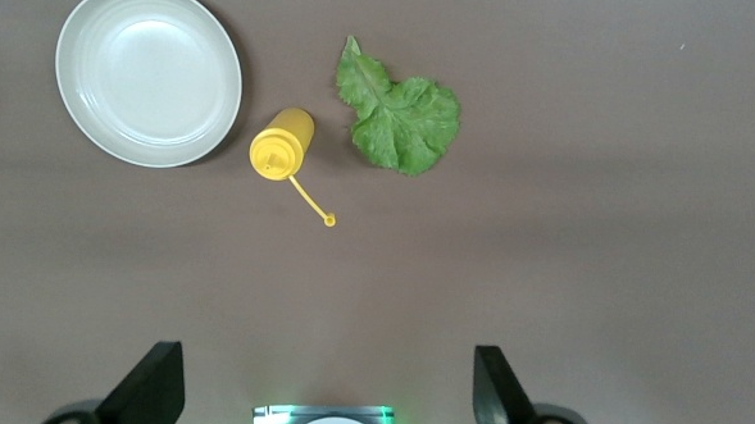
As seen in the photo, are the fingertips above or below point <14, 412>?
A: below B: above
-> B
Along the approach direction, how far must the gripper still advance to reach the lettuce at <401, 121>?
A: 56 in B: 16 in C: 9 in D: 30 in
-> B
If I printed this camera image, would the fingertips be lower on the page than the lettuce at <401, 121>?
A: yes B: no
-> A
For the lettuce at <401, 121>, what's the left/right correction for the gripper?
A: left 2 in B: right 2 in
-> B
